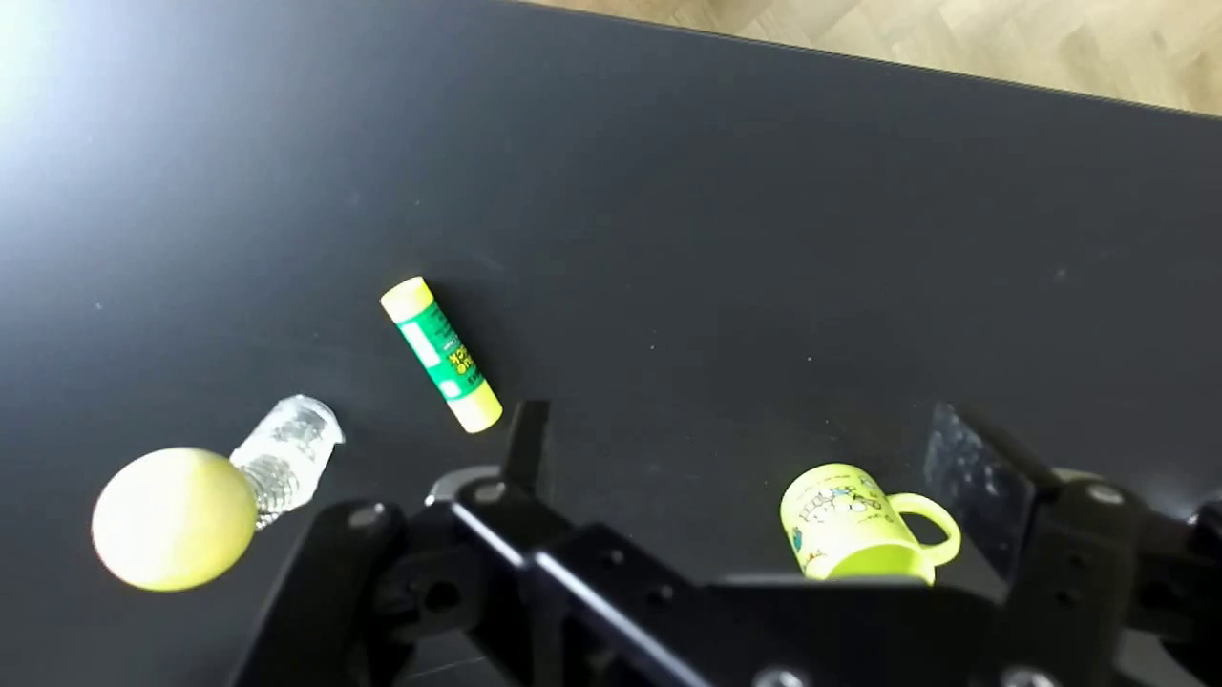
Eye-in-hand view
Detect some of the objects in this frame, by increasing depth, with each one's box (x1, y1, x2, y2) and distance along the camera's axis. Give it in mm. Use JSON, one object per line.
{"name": "yellow ball", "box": [92, 448, 257, 592], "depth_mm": 350}
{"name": "clear plastic bottle", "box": [230, 395, 344, 529], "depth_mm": 445}
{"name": "yellow mug", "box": [780, 464, 961, 584], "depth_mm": 515}

